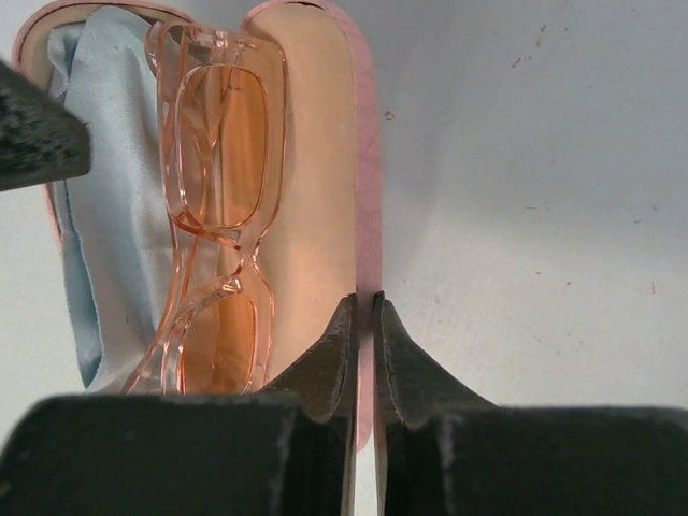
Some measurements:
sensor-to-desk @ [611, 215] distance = 199 mm
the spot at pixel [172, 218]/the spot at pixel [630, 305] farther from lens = the spot at pixel [630, 305]
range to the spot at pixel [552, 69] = 187 mm
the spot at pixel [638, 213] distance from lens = 197 mm
